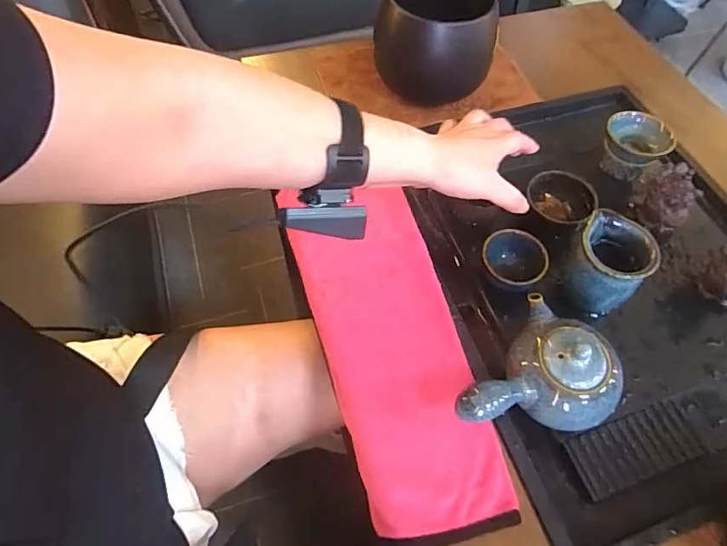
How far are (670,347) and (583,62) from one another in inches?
18.42

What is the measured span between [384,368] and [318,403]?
126mm

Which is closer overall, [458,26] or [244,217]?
[458,26]

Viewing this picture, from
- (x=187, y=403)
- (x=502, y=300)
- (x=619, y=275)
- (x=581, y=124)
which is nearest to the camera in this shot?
(x=619, y=275)

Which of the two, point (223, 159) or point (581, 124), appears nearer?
point (223, 159)

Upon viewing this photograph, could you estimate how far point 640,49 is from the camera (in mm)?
685

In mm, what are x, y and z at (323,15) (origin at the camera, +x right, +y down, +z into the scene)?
(-92, -601, 1127)

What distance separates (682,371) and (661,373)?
0.070 feet

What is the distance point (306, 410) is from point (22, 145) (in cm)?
36.6

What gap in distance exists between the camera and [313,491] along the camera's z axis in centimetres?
85.2

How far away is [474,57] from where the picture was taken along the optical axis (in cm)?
55.1

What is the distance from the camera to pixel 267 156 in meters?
0.328

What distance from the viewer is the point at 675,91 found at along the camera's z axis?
0.652m

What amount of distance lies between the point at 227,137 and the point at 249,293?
749 mm

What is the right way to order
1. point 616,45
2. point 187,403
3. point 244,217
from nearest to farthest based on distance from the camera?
point 187,403 → point 616,45 → point 244,217

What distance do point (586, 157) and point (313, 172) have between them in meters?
0.400

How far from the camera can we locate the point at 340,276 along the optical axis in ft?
1.538

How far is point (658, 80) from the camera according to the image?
26.09 inches

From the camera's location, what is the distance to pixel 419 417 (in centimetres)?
40.1

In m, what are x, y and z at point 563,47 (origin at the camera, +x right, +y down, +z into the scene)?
(0.308, -0.345, 0.721)

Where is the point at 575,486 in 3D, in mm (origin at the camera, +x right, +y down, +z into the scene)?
(183, 183, 403)

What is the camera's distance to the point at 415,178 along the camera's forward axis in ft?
1.342
